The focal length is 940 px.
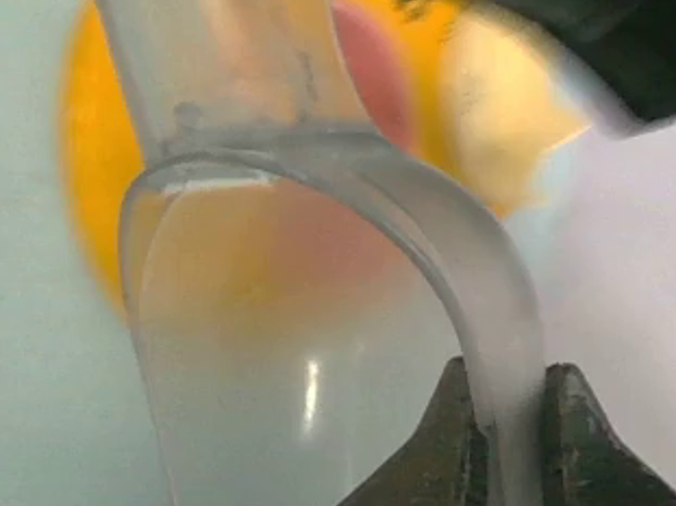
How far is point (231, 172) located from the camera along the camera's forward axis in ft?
0.40

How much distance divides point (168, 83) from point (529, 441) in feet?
0.20

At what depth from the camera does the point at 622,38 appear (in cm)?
19.5

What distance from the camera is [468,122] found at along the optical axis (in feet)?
1.91

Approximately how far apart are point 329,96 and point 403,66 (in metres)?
0.38

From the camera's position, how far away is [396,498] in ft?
0.30

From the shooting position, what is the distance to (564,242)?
803 millimetres

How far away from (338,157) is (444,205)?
0.01 meters

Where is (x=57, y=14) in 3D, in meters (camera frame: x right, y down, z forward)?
(-0.100, -0.087, 0.368)

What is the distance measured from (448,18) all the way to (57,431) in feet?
0.97

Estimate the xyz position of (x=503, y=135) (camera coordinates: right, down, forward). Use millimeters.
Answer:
(108, -77, 604)

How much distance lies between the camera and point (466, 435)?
108 mm

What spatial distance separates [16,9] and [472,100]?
29.9cm

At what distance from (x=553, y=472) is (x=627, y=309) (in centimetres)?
69.2

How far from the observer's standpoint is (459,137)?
566mm

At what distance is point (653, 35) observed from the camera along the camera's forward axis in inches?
7.62

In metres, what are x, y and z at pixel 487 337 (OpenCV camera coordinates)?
(0.018, 0.010, 0.114)

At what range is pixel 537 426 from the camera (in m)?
0.11
